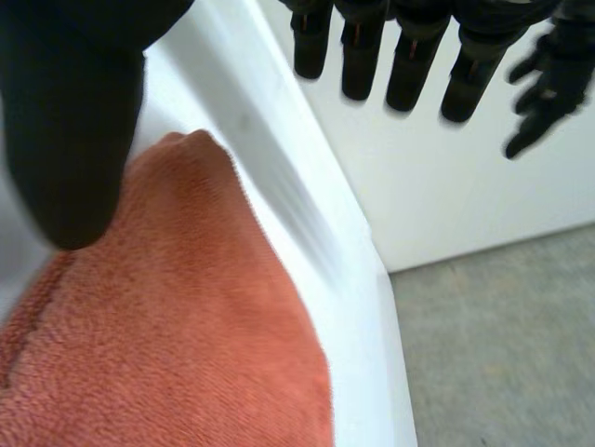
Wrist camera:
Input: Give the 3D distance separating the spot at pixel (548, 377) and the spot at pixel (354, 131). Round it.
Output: 50cm
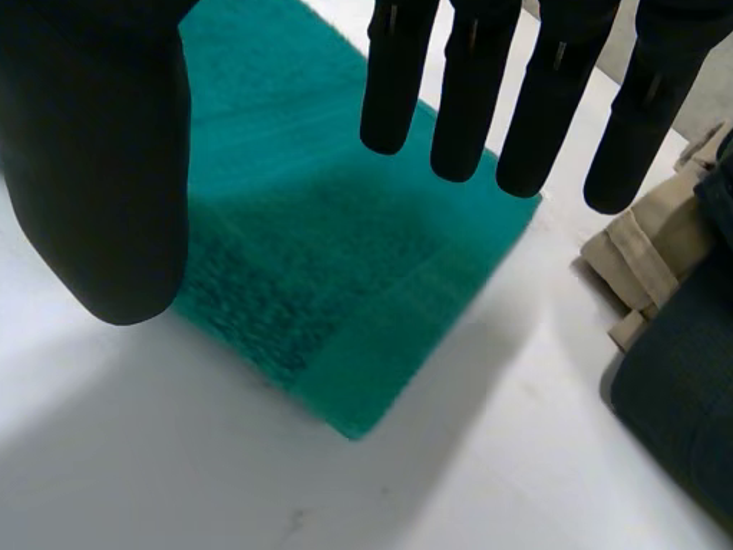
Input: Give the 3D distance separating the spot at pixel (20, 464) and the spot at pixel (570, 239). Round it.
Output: 24cm
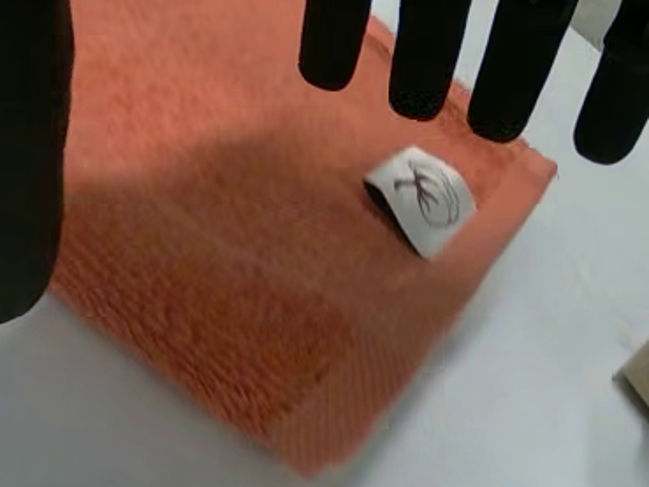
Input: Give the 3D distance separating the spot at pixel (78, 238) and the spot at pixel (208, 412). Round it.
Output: 5cm
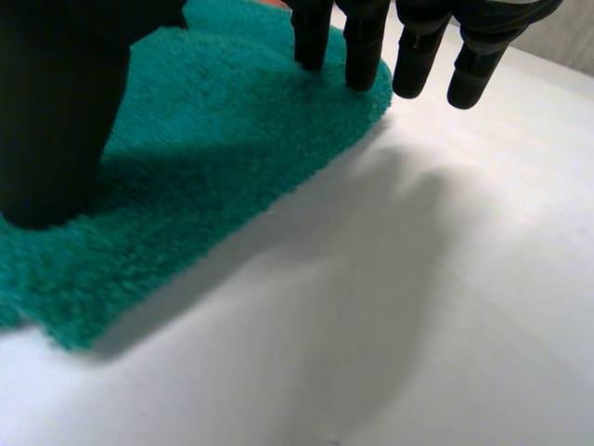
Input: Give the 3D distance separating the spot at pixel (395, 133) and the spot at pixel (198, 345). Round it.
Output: 17cm
